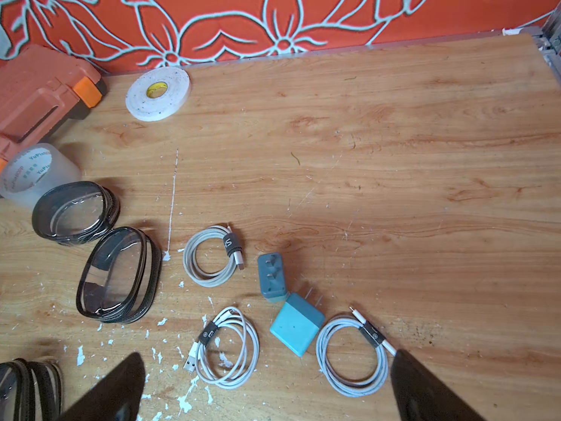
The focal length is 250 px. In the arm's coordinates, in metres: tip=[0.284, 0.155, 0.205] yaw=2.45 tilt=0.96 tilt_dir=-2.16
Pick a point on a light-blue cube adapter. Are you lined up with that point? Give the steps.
Light-blue cube adapter: pixel (298, 323)
Going straight down, the gripper lands at: (298, 364)
Offset right in the image ~ 0.003 m
Offset up in the image ~ 0.035 m
Image right, in the arm's axes = (cos(yaw), sin(yaw)) = (cos(2.45), sin(2.45)) = (-0.770, 0.638)
Image up, in the arm's axes = (-sin(yaw), cos(yaw)) = (-0.638, -0.770)
Move = offset right * image right + offset up * image up = 0.003 * (-0.770, 0.638) + 0.035 * (-0.638, -0.770) = (-0.025, -0.025) m
New position = tip + move = (0.284, 0.155) + (-0.025, -0.025) = (0.259, 0.130) m
Distance to move = sqrt((-0.025)**2 + (-0.025)**2) = 0.035 m
Lined up (within 0.02 m)? 0.035 >= 0.02, so no
